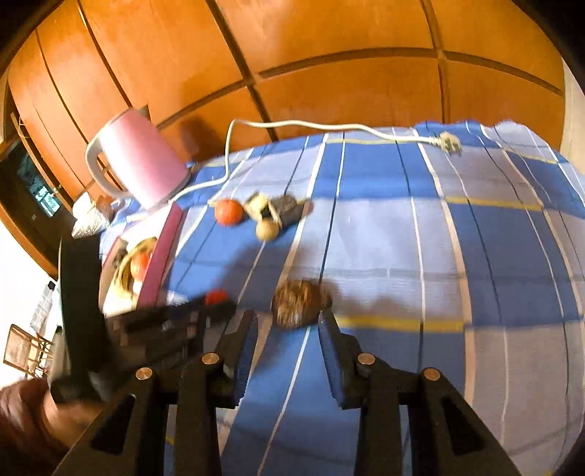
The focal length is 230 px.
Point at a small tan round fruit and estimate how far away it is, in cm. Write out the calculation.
Position in the image: (267, 230)
Edge pixels: (256, 229), (279, 229)
Span in pixels = 279 - 256 = 23 px
Actual span ≈ 2.6 cm
Distance from the camera = focal length * actual span / span in pixels = 230 * 2.6 / 23 = 26.0 cm
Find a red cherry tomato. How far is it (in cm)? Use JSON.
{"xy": [141, 260], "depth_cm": 26.7}
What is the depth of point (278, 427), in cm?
12.7
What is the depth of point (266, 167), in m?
0.379
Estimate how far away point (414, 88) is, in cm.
28.3
